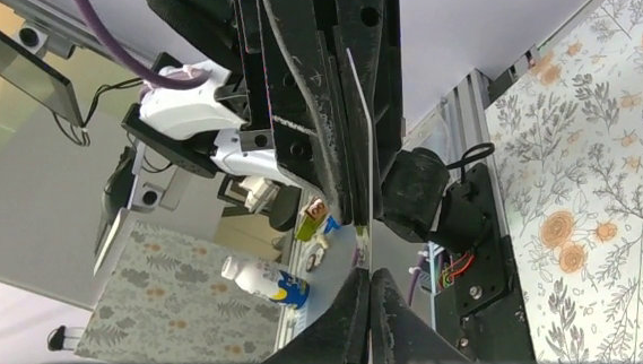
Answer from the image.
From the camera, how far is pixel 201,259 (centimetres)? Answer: It's about 237.8 centimetres away.
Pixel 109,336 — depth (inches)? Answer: Roughly 81.1 inches.
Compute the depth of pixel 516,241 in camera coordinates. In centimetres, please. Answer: Around 50.0 centimetres.
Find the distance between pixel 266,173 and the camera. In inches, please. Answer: Close to 21.6 inches.
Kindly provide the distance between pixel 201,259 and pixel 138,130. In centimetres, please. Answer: It's about 193.2 centimetres.
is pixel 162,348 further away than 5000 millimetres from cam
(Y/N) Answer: N
